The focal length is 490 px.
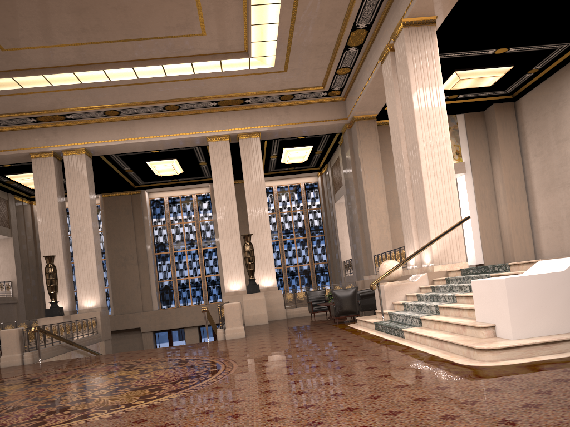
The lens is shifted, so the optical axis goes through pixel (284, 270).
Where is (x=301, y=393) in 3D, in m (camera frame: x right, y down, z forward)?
(0.15, 1.14, 4.52)

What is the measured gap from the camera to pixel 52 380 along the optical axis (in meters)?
7.56

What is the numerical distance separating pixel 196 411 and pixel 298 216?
2012 centimetres

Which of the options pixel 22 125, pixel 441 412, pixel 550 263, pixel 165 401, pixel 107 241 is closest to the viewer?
pixel 441 412

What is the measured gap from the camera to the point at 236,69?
13.9m

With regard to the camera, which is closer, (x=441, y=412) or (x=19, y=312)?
(x=441, y=412)

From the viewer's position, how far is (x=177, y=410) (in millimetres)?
4425

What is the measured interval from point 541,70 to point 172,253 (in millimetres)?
16585

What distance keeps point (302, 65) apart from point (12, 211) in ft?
46.5

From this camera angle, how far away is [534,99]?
1553 cm

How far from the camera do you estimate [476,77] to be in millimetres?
13948

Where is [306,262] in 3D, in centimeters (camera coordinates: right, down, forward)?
(104, -37, 2391)

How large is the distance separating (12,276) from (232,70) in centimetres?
1325

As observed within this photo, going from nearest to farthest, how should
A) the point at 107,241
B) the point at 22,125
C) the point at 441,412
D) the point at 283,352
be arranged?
1. the point at 441,412
2. the point at 283,352
3. the point at 22,125
4. the point at 107,241

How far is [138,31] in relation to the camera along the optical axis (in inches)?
458

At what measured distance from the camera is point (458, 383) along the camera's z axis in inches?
164

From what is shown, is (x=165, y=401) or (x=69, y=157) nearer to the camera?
(x=165, y=401)

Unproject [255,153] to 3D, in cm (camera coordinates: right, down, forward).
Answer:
(-101, -394, 1657)

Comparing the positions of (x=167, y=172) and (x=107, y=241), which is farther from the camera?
(x=107, y=241)

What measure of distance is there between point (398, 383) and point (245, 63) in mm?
11567

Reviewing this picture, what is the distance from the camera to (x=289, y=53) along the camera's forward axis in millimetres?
13309

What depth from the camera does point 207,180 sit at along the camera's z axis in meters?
22.9

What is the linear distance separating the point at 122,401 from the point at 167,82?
448 inches
